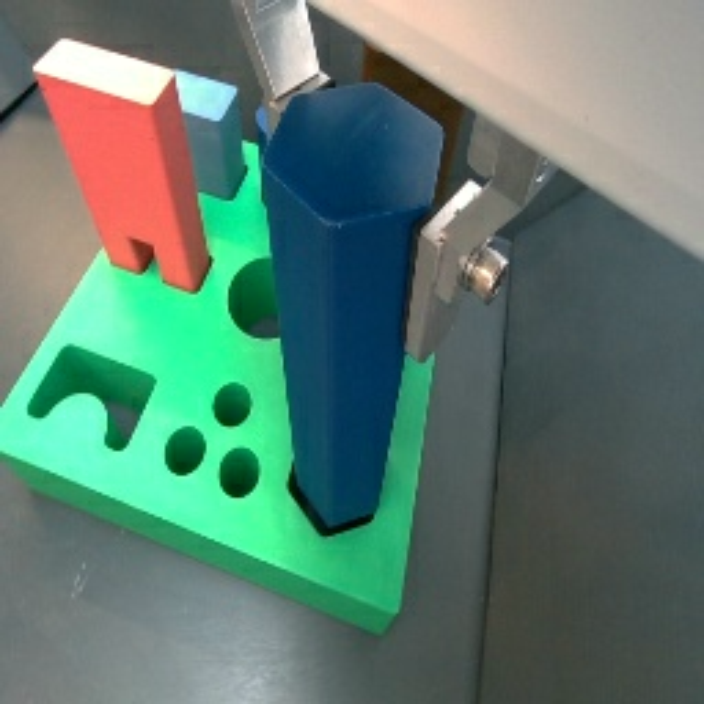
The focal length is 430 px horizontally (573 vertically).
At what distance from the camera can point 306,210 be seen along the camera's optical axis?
0.375 feet

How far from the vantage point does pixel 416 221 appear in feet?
0.390

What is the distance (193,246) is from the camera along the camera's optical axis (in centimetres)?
26.4

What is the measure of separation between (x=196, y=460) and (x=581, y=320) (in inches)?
10.47

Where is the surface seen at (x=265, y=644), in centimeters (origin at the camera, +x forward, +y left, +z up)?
(24.0, 4.4, -12.4)

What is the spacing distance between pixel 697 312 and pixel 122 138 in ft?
1.051

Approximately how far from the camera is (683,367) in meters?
0.233

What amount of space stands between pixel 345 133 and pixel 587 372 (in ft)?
0.723

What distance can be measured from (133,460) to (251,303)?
12.3 cm

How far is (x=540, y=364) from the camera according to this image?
304 millimetres

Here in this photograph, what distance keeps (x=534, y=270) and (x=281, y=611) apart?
10.76 inches

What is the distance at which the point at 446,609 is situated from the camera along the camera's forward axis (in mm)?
255

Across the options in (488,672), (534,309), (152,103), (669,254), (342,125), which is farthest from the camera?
(534,309)

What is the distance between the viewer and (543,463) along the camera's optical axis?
0.267m

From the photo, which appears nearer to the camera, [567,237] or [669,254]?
[669,254]

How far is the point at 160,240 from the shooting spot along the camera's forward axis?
0.256 meters

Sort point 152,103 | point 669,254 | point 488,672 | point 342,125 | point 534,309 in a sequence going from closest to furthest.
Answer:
point 342,125, point 152,103, point 488,672, point 669,254, point 534,309

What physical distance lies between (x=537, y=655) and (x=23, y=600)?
0.281 meters

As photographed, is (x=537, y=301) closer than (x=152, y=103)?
No

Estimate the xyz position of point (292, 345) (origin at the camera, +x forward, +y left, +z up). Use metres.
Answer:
(0.159, 0.019, 0.002)

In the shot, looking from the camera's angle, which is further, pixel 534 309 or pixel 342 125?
pixel 534 309

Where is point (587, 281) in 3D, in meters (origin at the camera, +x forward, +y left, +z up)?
(0.307, -0.175, 0.038)

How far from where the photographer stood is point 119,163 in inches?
8.88
